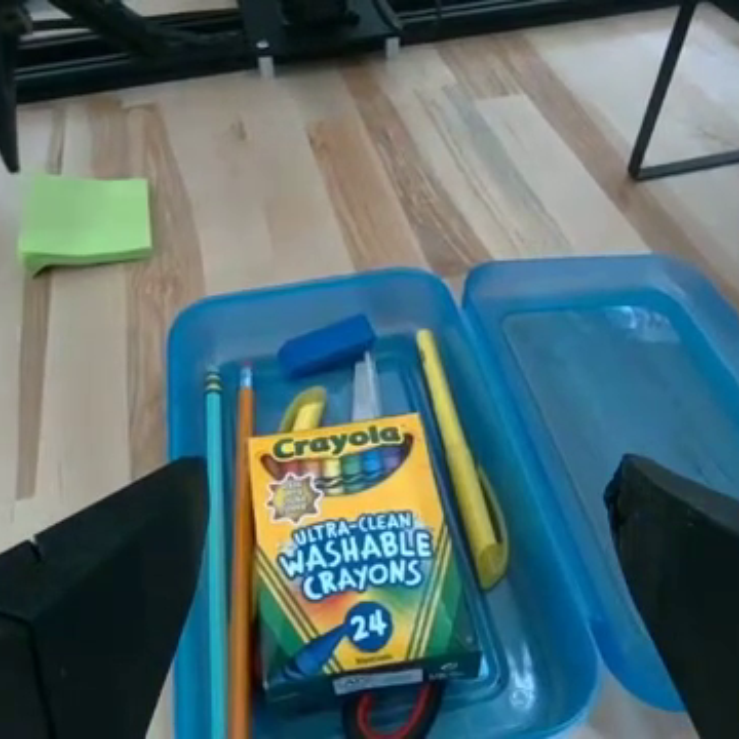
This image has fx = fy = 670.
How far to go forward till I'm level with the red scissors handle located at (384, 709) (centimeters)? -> 8.3cm.
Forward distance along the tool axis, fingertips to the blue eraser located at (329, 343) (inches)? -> 9.1in.
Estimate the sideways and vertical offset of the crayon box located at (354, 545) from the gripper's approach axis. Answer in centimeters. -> Left by 1.0cm, down by 8.8cm.
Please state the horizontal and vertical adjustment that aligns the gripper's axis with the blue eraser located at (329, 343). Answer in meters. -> Left by 0.022m, down by 0.052m.
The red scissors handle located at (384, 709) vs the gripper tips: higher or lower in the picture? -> Lower.
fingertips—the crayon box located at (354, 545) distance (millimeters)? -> 140mm.
